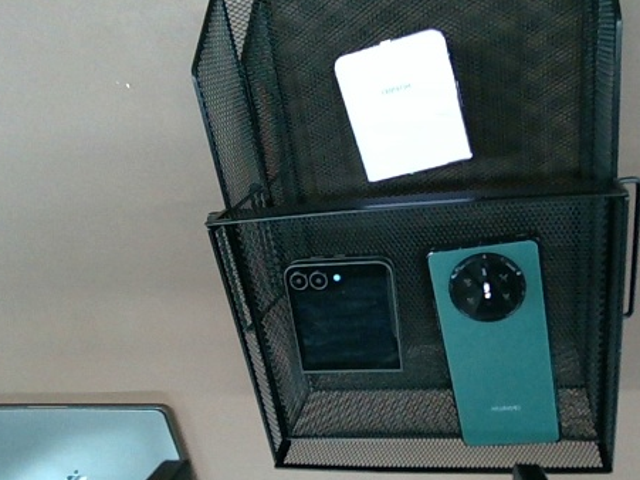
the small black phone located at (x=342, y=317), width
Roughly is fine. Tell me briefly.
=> About 7 cm, judging by the image.
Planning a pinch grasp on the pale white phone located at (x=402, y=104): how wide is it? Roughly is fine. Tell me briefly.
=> Looks like 7 cm.
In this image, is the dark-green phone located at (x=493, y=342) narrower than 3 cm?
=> No.
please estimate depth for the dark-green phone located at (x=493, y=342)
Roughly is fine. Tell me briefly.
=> Roughly 35 cm.
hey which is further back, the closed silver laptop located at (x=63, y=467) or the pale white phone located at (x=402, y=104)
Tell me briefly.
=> Farther: the closed silver laptop
